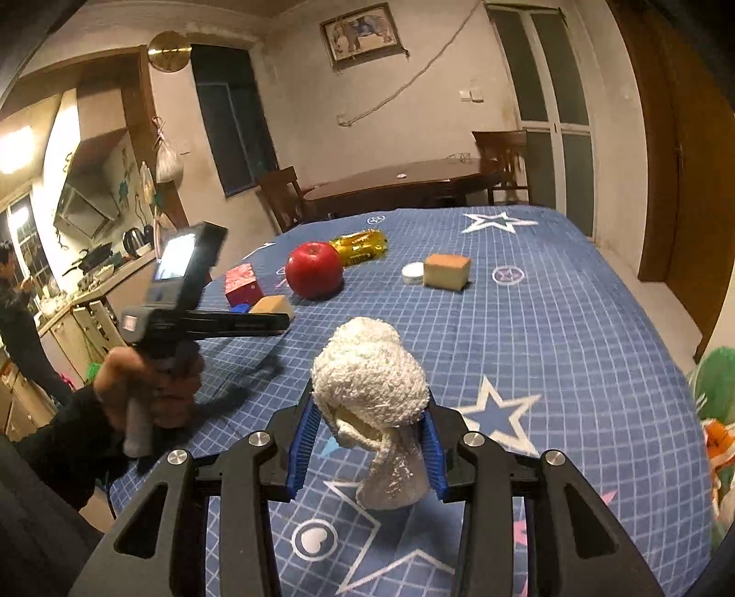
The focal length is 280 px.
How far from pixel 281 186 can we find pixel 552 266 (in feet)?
6.474

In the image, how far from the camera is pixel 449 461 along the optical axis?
6.7 cm

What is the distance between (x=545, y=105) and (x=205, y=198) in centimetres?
244.1

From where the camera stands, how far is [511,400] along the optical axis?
0.506 feet

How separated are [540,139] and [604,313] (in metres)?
2.162

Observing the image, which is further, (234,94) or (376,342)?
(234,94)

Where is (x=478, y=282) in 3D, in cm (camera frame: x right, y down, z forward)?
(11.4, -3.3, 28.3)

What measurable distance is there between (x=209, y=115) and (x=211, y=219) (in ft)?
2.549

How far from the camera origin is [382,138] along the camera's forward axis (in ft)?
6.101

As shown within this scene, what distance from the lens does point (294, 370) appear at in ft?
0.748

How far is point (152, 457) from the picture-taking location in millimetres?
162

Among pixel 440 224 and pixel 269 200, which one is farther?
pixel 269 200

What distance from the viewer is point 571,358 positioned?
0.542 ft

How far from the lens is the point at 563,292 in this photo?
23.2 cm

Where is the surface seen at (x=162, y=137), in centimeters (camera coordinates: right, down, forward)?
(-111.6, -94.5, 97.8)

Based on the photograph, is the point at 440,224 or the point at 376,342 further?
the point at 440,224

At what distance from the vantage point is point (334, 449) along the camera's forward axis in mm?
160
